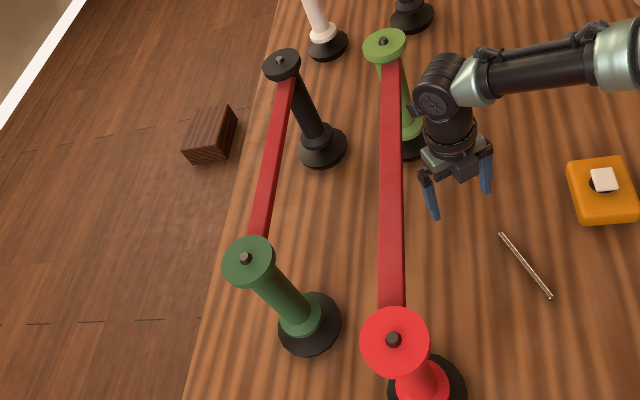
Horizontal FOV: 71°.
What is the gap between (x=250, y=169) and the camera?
1011 millimetres

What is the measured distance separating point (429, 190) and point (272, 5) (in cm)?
284.6

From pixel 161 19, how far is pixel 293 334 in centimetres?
354.0

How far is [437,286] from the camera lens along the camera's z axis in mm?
717

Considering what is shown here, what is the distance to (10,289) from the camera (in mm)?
2343

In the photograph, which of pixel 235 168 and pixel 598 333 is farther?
pixel 235 168

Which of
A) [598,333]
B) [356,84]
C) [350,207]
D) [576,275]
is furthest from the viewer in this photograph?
[356,84]

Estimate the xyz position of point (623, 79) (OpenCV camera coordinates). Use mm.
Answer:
(257, -102, 381)

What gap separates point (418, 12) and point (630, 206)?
2.203 feet

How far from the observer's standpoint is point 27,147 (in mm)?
3122

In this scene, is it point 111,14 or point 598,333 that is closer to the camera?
point 598,333

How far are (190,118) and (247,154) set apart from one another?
5.870 ft

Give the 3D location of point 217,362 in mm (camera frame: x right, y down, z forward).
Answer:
(-174, 277, 767)

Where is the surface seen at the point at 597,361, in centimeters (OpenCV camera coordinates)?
(36.3, 21.1, 59.0)

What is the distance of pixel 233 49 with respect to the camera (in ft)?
9.737

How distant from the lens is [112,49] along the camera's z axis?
356.1cm

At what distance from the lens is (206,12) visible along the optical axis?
11.136 ft

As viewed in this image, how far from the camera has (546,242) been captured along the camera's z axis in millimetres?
700

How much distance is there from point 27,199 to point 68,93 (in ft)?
3.321

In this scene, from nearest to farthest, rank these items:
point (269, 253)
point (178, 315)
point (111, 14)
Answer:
point (269, 253) < point (178, 315) < point (111, 14)

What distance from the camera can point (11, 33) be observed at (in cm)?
381.8

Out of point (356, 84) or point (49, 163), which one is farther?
point (49, 163)

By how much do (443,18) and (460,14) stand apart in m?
0.040
